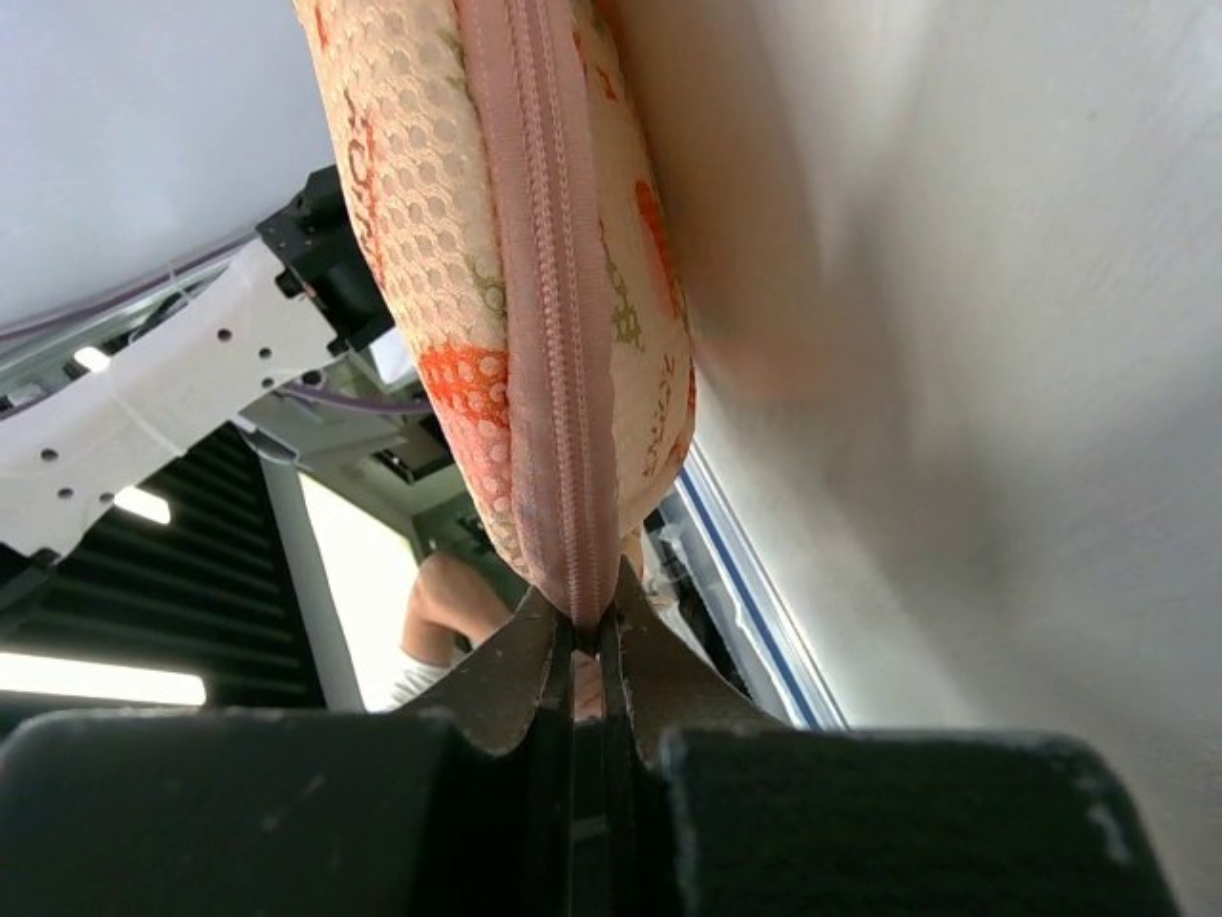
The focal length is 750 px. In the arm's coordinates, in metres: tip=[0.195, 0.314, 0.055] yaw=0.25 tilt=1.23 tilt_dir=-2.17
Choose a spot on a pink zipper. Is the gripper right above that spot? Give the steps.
Pink zipper: pixel (524, 67)
Spot straight below the gripper: (805, 466)
Offset right in the picture ≈ -0.054 m
Offset up in the picture ≈ 0.079 m
Picture right, in the arm's axes = (cos(yaw), sin(yaw)) = (cos(0.25), sin(0.25)) = (0.969, 0.247)
Picture up, in the arm's axes = (-sin(yaw), cos(yaw)) = (-0.247, 0.969)
Move = offset right × picture right + offset up × picture up = -0.054 × (0.969, 0.247) + 0.079 × (-0.247, 0.969) = (-0.072, 0.063) m
New position = tip + move = (0.195, 0.314) + (-0.072, 0.063) = (0.123, 0.377) m
Length of the move = √((-0.072)² + 0.063²) = 0.096 m
Lined up (within 0.02 m)? 0.096 ≥ 0.02, so no
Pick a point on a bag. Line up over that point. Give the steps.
Bag: pixel (503, 195)
Spot straight below the gripper: (805, 466)
Offset right in the picture ≈ -0.045 m
Offset up in the picture ≈ 0.074 m
Picture right, in the arm's axes = (cos(yaw), sin(yaw)) = (cos(0.25), sin(0.25)) = (0.969, 0.247)
Picture up, in the arm's axes = (-sin(yaw), cos(yaw)) = (-0.247, 0.969)
Move = offset right × picture right + offset up × picture up = -0.045 × (0.969, 0.247) + 0.074 × (-0.247, 0.969) = (-0.062, 0.061) m
New position = tip + move = (0.195, 0.314) + (-0.062, 0.061) = (0.133, 0.375) m
Length of the move = √((-0.062)² + 0.061²) = 0.087 m
Lined up to begin with (within 0.02 m)? 0.087 ≥ 0.02, so no
